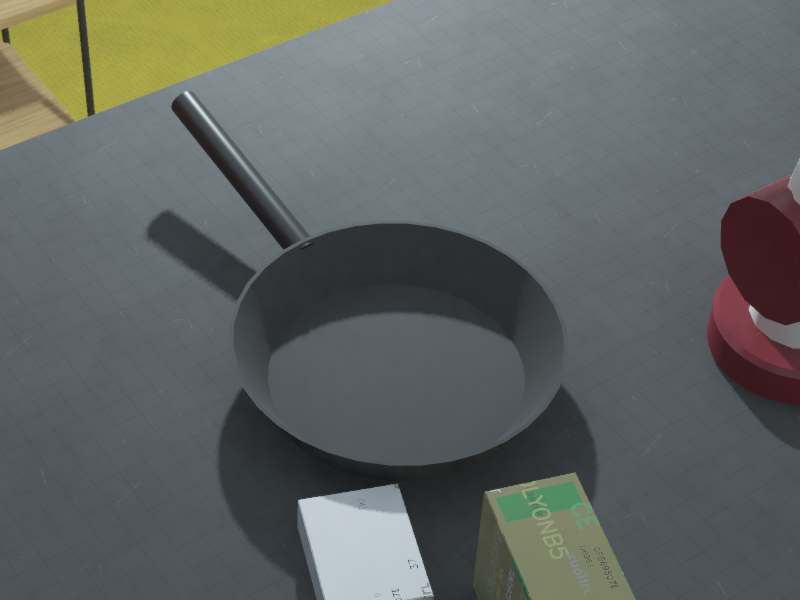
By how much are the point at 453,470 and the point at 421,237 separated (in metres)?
0.21

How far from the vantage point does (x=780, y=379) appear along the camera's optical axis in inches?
51.20

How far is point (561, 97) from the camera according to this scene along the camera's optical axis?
5.121ft

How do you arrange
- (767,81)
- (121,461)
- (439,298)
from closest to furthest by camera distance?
(121,461) → (439,298) → (767,81)

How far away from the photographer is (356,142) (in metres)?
1.51

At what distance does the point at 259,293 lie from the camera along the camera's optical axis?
1326 millimetres

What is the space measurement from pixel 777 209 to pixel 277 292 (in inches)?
14.43

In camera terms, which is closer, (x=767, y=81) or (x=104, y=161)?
(x=104, y=161)

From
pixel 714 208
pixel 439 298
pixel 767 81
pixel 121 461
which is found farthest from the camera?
pixel 767 81

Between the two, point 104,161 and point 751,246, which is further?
point 104,161

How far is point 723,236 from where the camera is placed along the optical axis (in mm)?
1291

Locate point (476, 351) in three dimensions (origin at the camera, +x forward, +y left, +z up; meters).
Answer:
(1.338, -0.056, -0.038)

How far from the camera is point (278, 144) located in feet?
4.92

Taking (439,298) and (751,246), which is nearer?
(751,246)

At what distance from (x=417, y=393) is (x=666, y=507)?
195mm

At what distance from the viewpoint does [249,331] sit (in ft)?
4.29

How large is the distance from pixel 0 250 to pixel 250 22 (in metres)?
1.79

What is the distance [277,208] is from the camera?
4.494 feet

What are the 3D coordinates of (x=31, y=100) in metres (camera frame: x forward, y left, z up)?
(2.545, 0.514, 0.278)

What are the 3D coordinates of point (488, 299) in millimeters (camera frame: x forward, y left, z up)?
(1365, -66, 0)

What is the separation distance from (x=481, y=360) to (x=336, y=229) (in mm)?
148

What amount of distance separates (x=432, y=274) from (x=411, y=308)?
33 mm

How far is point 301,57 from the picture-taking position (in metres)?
1.58
